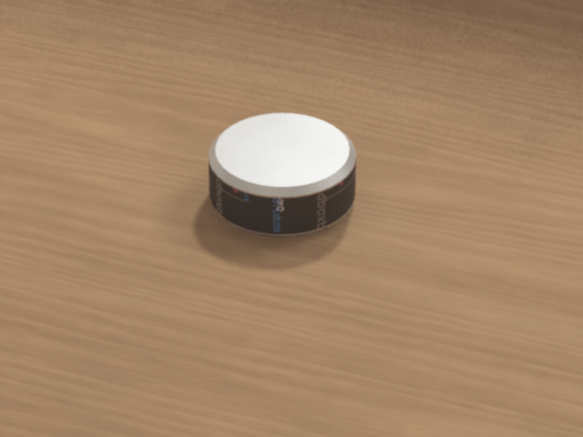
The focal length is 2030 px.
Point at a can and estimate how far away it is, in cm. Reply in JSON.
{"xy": [281, 175], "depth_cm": 114.6}
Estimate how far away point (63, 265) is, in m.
1.135
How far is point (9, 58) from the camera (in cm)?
131.8
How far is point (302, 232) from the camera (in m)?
1.152
